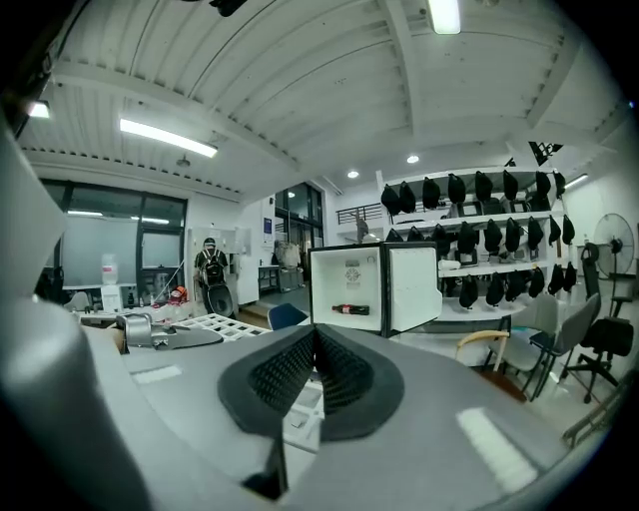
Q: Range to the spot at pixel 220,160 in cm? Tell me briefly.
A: The spot at pixel 220,160 sits about 232 cm away.
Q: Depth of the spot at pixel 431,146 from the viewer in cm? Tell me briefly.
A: I'd say 174 cm.
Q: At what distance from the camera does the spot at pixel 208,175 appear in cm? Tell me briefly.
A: It's roughly 272 cm from the lens.
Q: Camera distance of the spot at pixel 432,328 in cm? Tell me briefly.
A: I'd estimate 169 cm.
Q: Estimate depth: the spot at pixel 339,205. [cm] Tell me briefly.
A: About 655 cm from the camera.
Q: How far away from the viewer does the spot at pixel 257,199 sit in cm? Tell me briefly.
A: 376 cm, roughly.
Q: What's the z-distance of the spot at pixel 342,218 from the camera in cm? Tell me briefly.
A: Around 650 cm.
